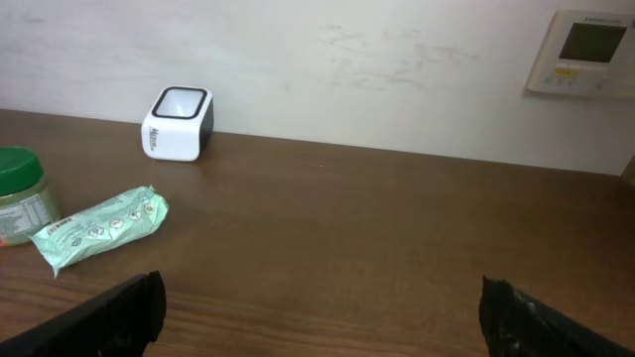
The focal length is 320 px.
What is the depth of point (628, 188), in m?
0.584
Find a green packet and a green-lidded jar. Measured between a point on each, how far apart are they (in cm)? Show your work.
Green packet: pixel (126, 217), depth ≈ 33.3 cm
Green-lidded jar: pixel (30, 211), depth ≈ 32.1 cm
Difference in the image plane ≈ 9.1 cm
Depth difference = 33.3 − 32.1 = 1.2 cm
Straight-line distance = √(difference in the image plane² + depth difference²) = √(9.1² + 1.2²) = 9.2 cm
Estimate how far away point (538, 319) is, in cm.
7.0
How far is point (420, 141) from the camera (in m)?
0.626
